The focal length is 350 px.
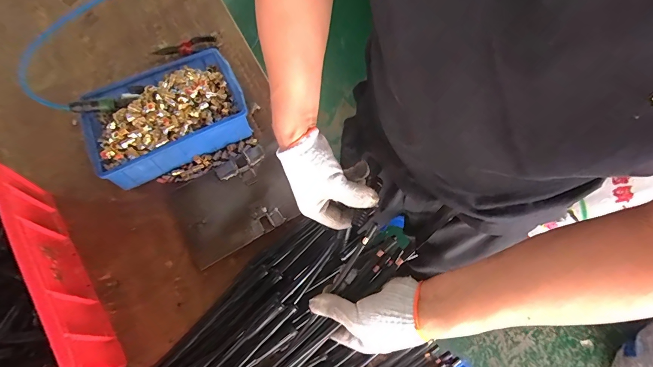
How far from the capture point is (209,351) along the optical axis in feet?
1.761

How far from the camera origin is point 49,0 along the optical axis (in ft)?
3.071

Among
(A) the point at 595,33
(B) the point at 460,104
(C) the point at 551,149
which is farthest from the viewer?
(B) the point at 460,104

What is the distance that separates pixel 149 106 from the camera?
0.639 m

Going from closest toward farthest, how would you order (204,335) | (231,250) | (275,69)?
1. (275,69)
2. (204,335)
3. (231,250)

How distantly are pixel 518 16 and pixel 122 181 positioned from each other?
670mm

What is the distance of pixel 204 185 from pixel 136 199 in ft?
0.470

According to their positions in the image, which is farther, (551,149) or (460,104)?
(460,104)

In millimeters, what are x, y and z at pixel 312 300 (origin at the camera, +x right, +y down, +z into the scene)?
(-18, 146, 432)

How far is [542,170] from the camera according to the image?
28.7 centimetres

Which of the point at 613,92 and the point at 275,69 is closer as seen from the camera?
the point at 613,92

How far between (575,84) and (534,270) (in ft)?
0.607

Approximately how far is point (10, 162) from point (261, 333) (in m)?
0.643

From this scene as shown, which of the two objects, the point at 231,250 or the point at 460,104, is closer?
the point at 460,104

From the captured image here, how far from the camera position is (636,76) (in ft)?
0.654

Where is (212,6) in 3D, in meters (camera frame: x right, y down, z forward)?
(-0.307, -0.478, 0.933)

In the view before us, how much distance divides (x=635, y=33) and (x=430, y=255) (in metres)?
0.527

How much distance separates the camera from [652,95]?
0.199m

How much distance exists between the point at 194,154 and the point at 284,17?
1.286ft

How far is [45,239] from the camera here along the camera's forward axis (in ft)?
1.925

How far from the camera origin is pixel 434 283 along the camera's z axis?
1.264 ft

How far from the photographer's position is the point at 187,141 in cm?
64.6

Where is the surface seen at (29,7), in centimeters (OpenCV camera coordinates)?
(-79.0, -47.0, 92.1)
